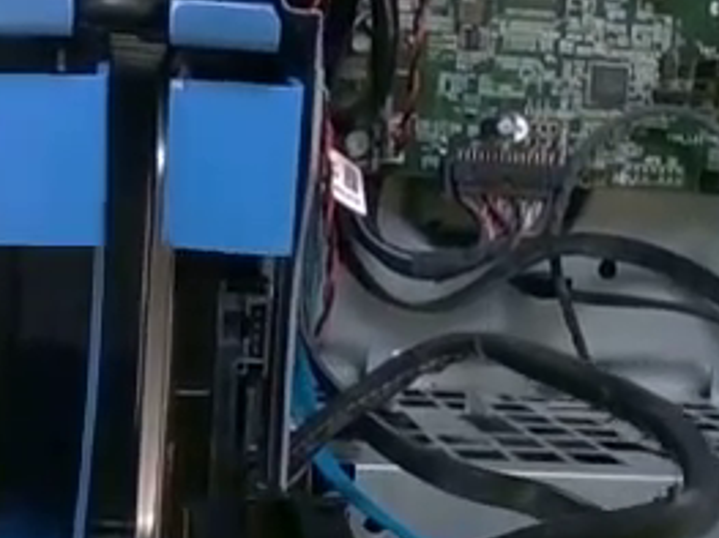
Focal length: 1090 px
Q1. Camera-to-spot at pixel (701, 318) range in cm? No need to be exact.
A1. 35

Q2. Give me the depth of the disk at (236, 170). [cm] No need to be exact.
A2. 16

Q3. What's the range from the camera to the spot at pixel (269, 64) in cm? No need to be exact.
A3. 17

